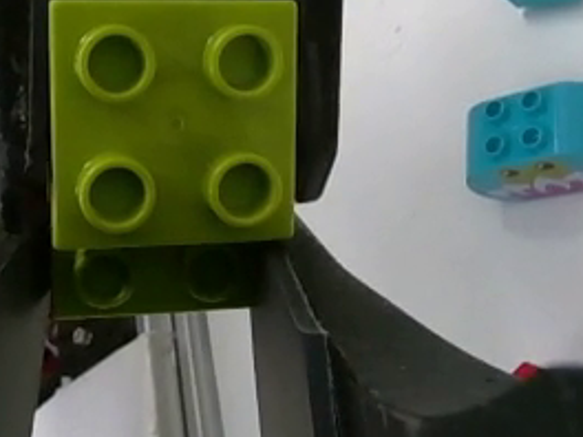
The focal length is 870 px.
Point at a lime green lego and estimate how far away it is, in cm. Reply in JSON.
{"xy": [173, 91], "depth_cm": 10.9}
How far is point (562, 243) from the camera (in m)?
0.350
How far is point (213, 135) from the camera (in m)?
0.110
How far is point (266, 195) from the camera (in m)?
0.112
